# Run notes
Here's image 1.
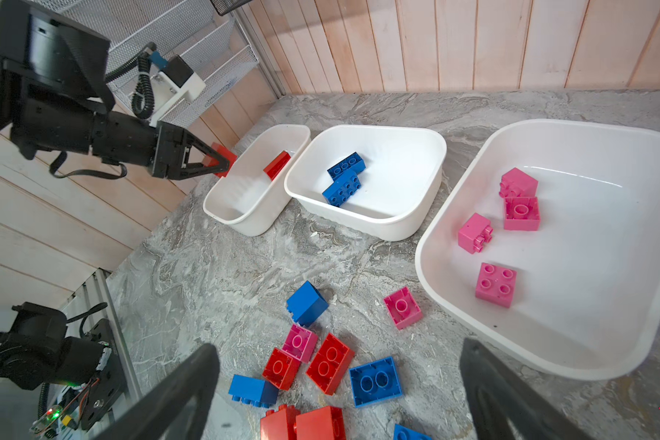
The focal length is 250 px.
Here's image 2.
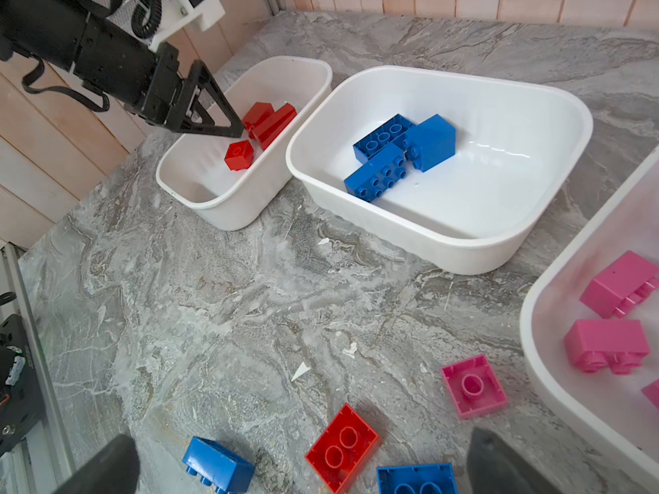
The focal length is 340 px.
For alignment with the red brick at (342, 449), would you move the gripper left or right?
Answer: right
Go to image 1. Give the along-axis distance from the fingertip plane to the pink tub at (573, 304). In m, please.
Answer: 0.109
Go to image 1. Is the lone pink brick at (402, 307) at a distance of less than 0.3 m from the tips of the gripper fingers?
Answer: Yes.
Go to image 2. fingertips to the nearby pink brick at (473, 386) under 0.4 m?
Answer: Yes.
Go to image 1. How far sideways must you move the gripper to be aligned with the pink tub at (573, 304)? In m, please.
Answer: right 0.229
